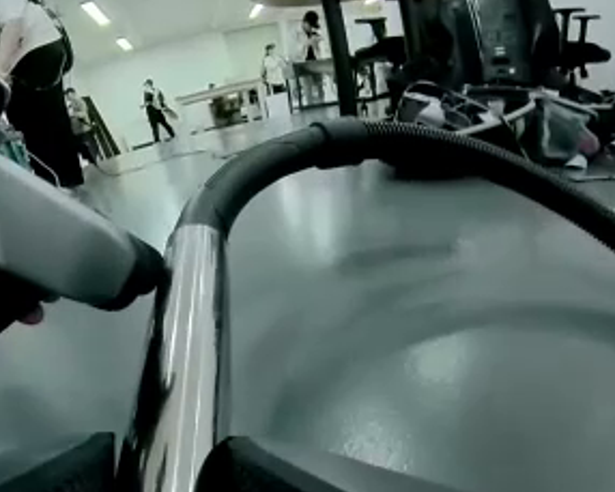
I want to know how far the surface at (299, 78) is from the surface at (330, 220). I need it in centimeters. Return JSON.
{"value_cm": 397.4}
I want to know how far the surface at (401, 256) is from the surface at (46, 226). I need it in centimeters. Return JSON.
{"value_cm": 43.9}
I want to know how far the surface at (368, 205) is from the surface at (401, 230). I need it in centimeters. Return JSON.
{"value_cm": 13.0}
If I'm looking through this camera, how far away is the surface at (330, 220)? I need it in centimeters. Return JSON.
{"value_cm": 60.4}
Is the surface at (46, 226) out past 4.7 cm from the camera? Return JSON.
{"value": true}
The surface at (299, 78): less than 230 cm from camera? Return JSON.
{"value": false}
